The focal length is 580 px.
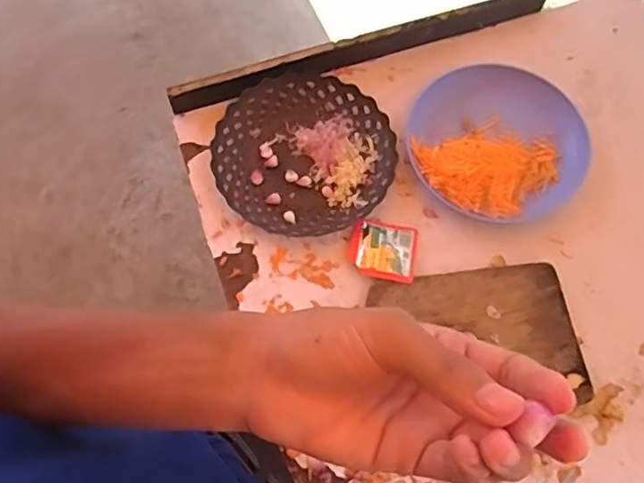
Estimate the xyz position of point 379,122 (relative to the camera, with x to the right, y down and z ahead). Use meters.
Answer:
(0.076, -0.158, 0.782)

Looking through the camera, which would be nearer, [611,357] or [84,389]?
[84,389]

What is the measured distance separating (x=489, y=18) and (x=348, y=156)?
297mm

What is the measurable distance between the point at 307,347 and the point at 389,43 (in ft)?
2.154

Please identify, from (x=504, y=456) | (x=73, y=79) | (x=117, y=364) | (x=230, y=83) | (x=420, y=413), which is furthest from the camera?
(x=73, y=79)

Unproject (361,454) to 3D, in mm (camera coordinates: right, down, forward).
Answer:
(16, 91, 250)

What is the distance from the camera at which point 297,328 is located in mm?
251

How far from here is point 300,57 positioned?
2.578 feet

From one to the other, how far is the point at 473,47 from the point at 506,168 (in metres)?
0.196

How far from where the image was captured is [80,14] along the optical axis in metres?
1.819

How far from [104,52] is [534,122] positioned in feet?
4.921

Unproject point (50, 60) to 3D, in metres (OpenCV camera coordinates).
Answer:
(-0.877, -0.584, 1.823)

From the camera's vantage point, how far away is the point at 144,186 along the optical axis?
159.1 cm

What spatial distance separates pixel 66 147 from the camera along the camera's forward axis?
5.385 ft

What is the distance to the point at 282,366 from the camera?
249 millimetres

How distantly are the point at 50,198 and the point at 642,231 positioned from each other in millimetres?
1435

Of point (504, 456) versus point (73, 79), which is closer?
point (504, 456)

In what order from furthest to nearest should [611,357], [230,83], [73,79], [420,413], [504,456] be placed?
[73,79] → [230,83] → [611,357] → [420,413] → [504,456]

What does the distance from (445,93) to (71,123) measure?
1261 millimetres

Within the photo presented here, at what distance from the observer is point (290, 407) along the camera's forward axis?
0.249m

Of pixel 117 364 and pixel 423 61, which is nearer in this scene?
pixel 117 364

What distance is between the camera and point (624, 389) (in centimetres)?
68.0

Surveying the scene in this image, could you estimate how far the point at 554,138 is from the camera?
2.573 feet
